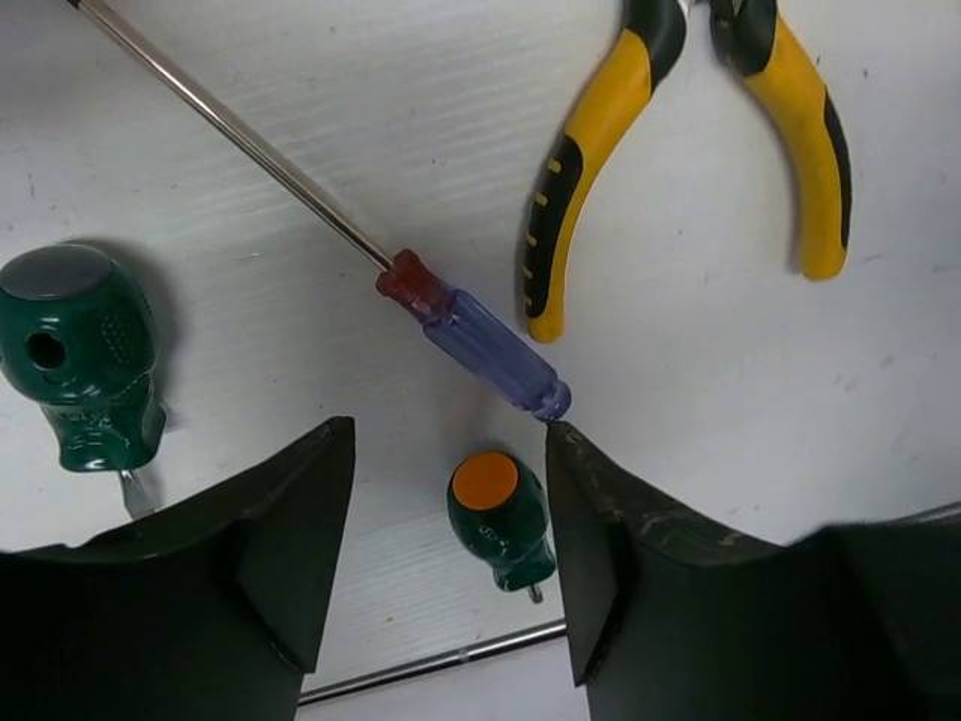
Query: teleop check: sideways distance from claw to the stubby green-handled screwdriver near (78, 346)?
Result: 8.3 centimeters to the left.
